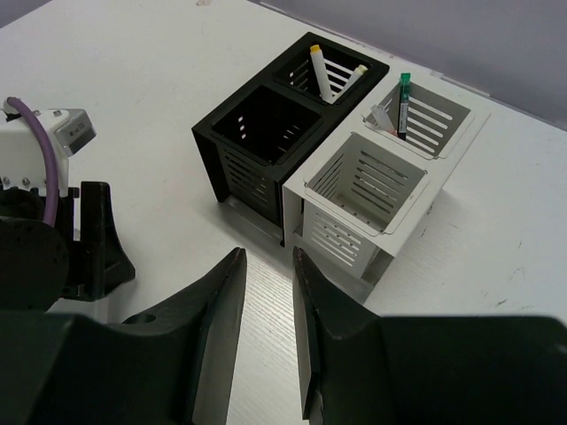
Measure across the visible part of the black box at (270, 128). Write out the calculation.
True size ≈ 22.6 cm
Opposite edges: (221, 201), (331, 40)
Size in pixels = √((331 − 221)² + (201 − 40)²) = 195 px
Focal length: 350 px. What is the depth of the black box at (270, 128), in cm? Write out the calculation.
Depth = focal length × true size / size in pixels = 350 × 22.6 / 195 = 40.6 cm
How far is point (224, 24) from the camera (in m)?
0.63
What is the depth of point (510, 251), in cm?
39.3
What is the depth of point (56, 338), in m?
0.03
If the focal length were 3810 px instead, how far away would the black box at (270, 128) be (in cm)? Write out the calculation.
Depth = focal length × true size / size in pixels = 3810 × 22.6 / 195 = 441.6 cm
